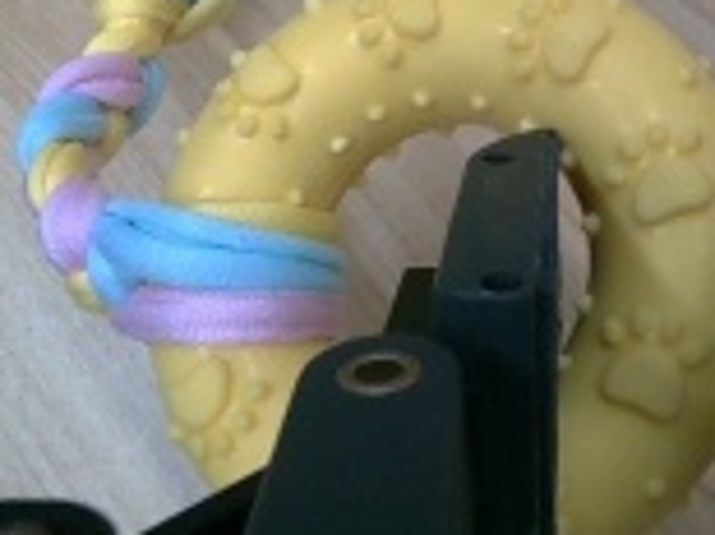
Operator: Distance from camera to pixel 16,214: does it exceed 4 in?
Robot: Yes.
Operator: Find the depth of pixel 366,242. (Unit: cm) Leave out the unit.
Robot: 16.7
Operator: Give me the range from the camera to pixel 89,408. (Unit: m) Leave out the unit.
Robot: 0.172
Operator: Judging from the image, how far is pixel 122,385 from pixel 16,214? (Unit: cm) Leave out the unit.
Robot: 3.7
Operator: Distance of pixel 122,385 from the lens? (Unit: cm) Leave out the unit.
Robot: 17.1
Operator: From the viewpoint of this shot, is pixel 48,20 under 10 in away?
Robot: Yes.
